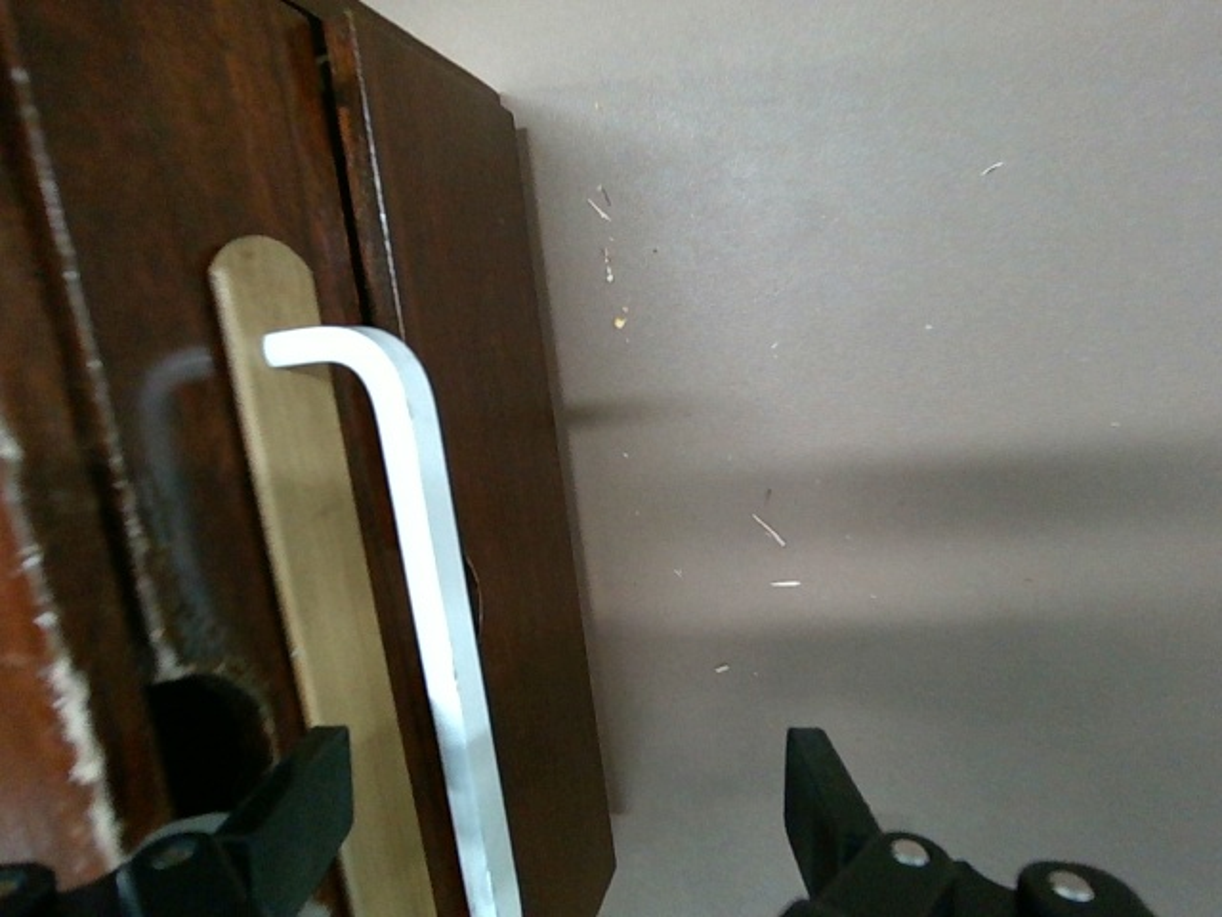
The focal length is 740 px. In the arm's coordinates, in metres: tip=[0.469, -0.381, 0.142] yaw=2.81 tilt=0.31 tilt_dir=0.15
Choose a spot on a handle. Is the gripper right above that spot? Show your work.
Handle: at (375, 354)
Spot straight below the gripper: (692, 536)
Gap right in the picture: about -0.038 m
Gap up in the picture: about 0.086 m
Picture right, in the arm's axes = (cos(yaw), sin(yaw)) = (cos(2.81), sin(2.81)) = (-0.946, 0.326)
Picture up, in the arm's axes = (-sin(yaw), cos(yaw)) = (-0.326, -0.946)
Move = gap right * picture right + gap up * picture up = -0.038 * (-0.946, 0.326) + 0.086 * (-0.326, -0.946) = (0.008, -0.094) m
Target = tip + move = (0.469, -0.381) + (0.008, -0.094) = (0.477, -0.475) m
Distance to move = sqrt(0.008^2 + (-0.094)^2) = 0.094 m
Lined up (within 0.02 m)? 0.094 >= 0.02, so no
